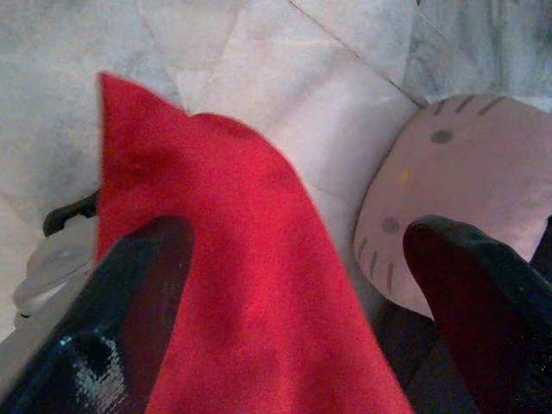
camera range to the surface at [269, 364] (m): 0.111
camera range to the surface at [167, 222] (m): 0.089
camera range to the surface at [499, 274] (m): 0.066
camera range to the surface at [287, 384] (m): 0.112
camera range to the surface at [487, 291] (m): 0.067
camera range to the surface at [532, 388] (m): 0.058
